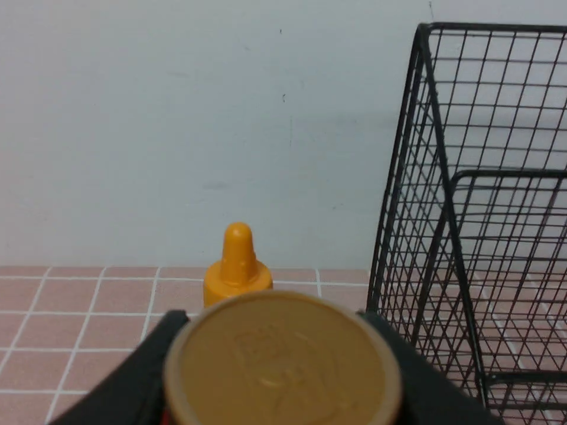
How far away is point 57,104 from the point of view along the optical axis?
402mm

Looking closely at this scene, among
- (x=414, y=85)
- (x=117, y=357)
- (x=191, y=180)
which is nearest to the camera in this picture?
(x=414, y=85)

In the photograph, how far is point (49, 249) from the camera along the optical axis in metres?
0.474

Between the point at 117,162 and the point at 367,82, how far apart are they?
0.207m

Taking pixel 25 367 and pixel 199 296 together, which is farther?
pixel 199 296

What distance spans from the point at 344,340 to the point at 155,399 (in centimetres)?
3.0

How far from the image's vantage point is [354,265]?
1.649 ft

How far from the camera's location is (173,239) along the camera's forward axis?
0.475m

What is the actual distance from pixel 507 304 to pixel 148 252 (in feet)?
1.067

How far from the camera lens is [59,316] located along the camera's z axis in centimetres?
43.1

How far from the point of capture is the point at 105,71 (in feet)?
1.284

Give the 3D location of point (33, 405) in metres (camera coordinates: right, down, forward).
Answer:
(-0.170, 0.132, 0.358)

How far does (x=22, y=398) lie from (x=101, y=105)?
0.219 metres

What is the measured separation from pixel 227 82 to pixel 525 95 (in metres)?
0.228

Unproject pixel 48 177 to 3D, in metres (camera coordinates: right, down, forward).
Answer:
(-0.194, -0.029, 0.435)

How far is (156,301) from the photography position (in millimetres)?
455

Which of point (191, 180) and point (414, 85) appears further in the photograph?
point (191, 180)

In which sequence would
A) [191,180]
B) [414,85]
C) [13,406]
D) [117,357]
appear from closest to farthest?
[414,85] → [13,406] → [117,357] → [191,180]

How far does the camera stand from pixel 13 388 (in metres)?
0.368

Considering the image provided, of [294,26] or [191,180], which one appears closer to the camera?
[294,26]

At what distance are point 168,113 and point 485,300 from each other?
320 millimetres

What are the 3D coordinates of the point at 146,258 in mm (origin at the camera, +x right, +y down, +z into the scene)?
(-126, 42, 485)

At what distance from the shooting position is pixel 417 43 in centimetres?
29.3
